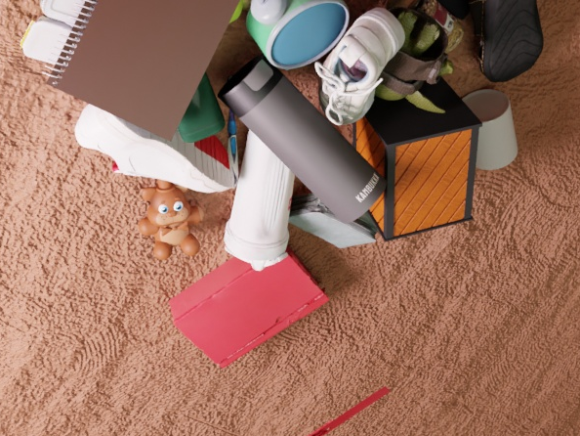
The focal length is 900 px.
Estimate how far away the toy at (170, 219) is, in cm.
127.1
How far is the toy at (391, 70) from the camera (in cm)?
119.1
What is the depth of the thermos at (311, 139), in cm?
118.1
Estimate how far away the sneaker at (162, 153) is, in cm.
119.9
